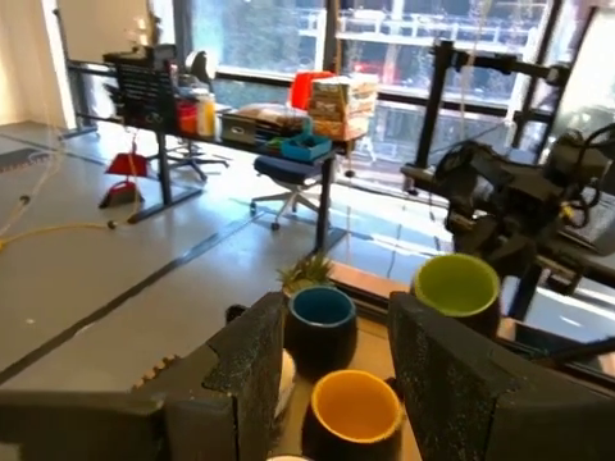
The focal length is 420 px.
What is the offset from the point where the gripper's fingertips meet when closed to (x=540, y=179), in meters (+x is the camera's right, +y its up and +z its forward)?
(0.301, 0.087, 0.447)

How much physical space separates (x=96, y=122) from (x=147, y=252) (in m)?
2.722

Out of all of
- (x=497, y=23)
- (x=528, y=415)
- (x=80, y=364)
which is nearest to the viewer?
(x=528, y=415)

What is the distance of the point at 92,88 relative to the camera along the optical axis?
4391 mm

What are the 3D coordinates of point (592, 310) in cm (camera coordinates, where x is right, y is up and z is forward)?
(164.6, -46.3, 241.5)

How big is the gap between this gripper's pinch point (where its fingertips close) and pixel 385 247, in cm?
294.4

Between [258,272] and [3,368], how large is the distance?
4.510 ft

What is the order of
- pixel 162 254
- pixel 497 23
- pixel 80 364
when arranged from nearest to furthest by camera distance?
pixel 80 364
pixel 162 254
pixel 497 23

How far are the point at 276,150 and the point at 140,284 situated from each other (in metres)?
1.102

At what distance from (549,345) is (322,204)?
197.4 centimetres

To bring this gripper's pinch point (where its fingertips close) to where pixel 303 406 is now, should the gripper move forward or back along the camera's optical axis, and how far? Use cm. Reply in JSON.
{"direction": "forward", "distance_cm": 39.2}

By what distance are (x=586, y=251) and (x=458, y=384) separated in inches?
51.63

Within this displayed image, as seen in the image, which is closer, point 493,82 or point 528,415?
point 528,415

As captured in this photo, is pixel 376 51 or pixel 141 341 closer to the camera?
pixel 141 341

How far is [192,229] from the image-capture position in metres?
3.024

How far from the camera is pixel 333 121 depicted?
250.1 cm

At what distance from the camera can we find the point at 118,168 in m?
3.152

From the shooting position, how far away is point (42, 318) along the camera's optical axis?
6.686 ft

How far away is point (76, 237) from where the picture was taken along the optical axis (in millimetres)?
2769

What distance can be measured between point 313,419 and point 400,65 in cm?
348.7

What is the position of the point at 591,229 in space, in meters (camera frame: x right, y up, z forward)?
(0.825, 0.002, 1.219)

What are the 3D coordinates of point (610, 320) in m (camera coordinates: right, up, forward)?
(1.693, -0.506, 2.337)

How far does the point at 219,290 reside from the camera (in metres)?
2.408

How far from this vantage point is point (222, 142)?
7.985 ft

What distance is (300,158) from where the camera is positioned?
7.198 feet

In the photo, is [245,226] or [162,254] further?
[245,226]

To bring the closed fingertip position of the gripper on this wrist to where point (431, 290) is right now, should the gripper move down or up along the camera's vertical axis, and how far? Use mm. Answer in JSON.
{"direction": "down", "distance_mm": 46}
